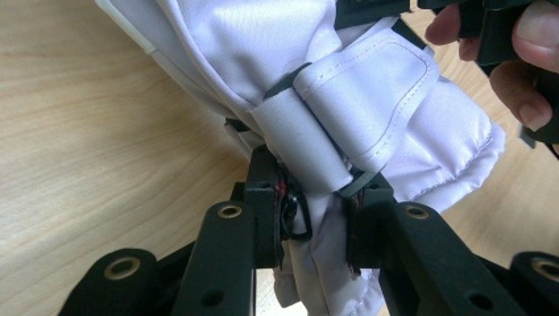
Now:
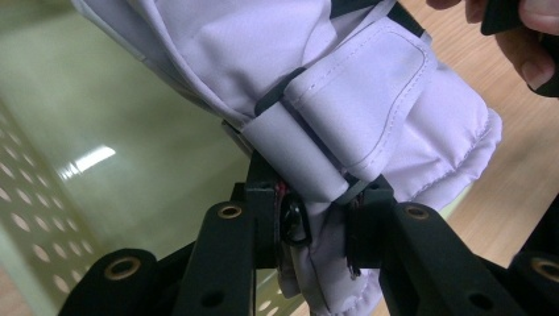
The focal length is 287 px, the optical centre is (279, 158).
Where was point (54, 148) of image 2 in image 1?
out of view
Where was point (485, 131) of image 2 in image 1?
moved
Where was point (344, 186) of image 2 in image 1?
moved
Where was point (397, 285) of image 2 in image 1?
on the gripper
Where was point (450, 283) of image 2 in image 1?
on the gripper
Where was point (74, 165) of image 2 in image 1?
out of view
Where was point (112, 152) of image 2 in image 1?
out of view
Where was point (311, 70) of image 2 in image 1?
moved
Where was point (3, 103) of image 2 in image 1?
out of view
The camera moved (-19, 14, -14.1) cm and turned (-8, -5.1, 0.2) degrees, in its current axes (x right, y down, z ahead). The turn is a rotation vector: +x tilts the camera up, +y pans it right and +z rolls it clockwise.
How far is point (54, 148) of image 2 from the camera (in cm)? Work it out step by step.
Same point in image 1: out of view, so can't triangulate
Estimated depth: about 17.7 cm
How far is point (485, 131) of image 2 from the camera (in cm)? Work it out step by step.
Same point in image 1: it moved, so can't triangulate
Estimated depth: about 10.8 cm
